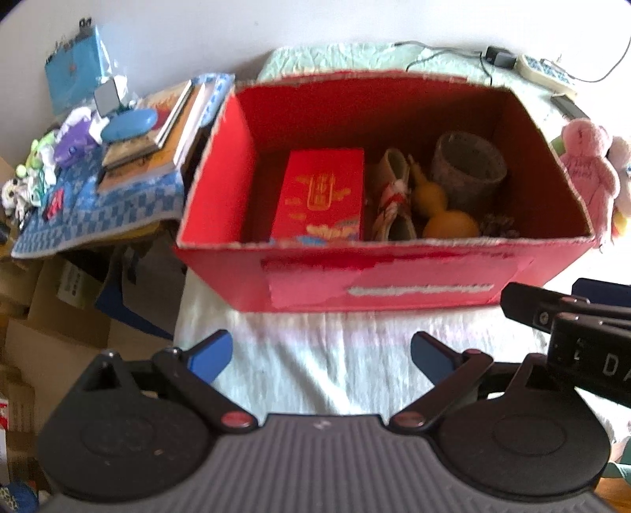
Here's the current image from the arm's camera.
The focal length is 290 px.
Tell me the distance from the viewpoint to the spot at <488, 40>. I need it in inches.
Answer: 17.1 in
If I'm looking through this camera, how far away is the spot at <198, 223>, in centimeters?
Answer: 18.6 cm
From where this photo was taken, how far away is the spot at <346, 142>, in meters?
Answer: 0.296 m
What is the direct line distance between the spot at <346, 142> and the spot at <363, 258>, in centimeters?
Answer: 18.3 cm
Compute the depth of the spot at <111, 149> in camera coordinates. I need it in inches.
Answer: 15.4 in
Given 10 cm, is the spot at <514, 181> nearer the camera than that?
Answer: no
